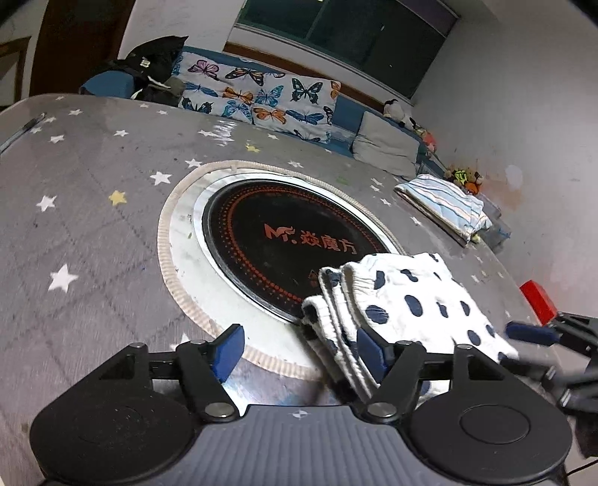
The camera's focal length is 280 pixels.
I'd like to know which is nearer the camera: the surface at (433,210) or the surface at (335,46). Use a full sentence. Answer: Depth-wise, of the surface at (433,210) and the surface at (335,46), the nearer is the surface at (433,210).
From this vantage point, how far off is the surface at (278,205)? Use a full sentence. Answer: The depth of the surface at (278,205) is 331 mm.
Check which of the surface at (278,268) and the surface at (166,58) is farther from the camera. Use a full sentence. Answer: Depth comparison of the surface at (278,268) and the surface at (166,58): the farther is the surface at (166,58).
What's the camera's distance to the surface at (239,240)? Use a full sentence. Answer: The picture puts the surface at (239,240) at a depth of 255 mm.
